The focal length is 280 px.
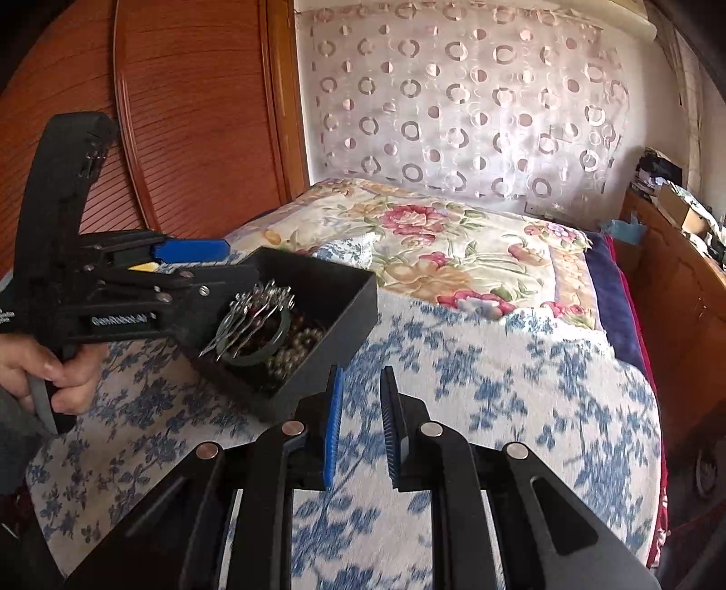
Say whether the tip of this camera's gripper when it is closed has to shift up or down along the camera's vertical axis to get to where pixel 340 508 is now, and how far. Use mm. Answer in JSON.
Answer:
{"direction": "down", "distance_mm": 86}

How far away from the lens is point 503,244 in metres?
0.917

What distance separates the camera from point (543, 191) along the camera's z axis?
58.95 inches

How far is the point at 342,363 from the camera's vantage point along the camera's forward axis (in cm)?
20.6

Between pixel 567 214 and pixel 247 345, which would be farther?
pixel 567 214

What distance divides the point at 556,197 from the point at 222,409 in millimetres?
2092

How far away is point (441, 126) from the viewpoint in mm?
1562

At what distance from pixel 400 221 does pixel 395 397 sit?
1047mm

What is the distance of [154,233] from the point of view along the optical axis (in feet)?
0.527

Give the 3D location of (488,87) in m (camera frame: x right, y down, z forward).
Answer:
(0.809, -1.394, 1.238)

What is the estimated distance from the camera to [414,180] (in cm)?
191.1

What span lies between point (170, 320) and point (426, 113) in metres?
2.021

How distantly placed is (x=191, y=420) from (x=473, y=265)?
0.826 m

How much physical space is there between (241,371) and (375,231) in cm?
87.6

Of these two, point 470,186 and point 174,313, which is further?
point 470,186

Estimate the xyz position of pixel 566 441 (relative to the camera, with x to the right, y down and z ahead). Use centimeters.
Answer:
(15.0, 10.0, 14.7)

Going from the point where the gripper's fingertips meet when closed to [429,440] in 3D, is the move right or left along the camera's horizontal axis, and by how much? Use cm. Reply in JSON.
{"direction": "right", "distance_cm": 1.9}

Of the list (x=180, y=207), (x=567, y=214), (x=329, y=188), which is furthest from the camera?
(x=567, y=214)

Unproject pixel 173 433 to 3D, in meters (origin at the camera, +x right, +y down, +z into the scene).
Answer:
(-0.153, 0.104, 0.172)

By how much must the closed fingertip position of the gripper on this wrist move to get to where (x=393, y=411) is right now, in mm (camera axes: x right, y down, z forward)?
(10, 0, -39)

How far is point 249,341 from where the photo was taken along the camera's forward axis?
0.222m

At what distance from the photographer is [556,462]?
137mm

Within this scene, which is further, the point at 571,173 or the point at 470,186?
the point at 470,186

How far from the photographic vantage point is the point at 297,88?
167.6 centimetres

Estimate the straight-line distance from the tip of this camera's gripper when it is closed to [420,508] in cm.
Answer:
9.2

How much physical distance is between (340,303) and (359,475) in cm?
13.9

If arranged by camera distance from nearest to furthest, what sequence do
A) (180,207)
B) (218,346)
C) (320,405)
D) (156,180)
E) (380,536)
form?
(320,405) → (380,536) → (218,346) → (156,180) → (180,207)
